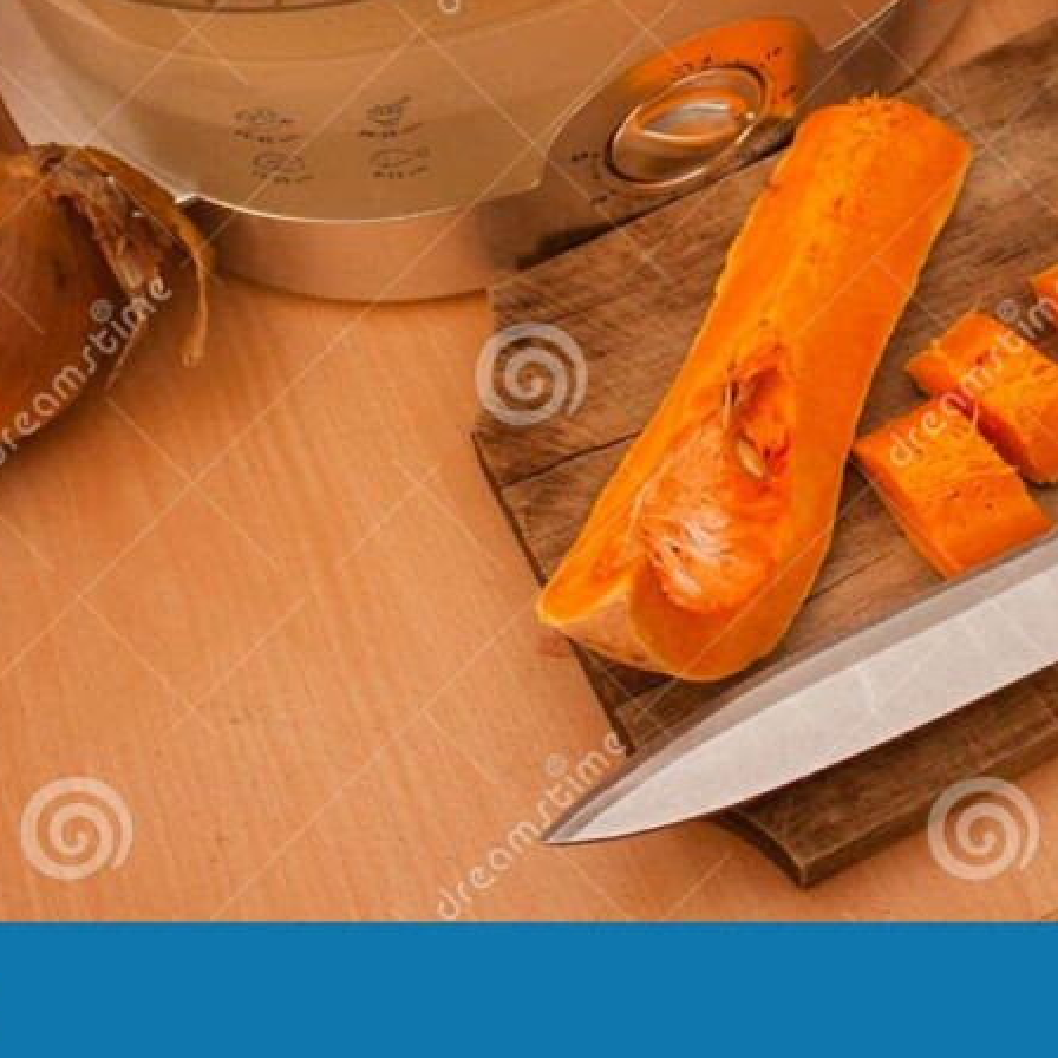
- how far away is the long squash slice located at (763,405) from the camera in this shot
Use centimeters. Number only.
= 78.6
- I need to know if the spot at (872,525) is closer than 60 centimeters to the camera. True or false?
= False
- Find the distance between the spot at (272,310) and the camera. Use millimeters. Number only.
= 883
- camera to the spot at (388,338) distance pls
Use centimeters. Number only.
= 87.8
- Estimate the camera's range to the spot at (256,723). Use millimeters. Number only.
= 818
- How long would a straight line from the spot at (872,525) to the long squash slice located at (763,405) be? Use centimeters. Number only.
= 4.5
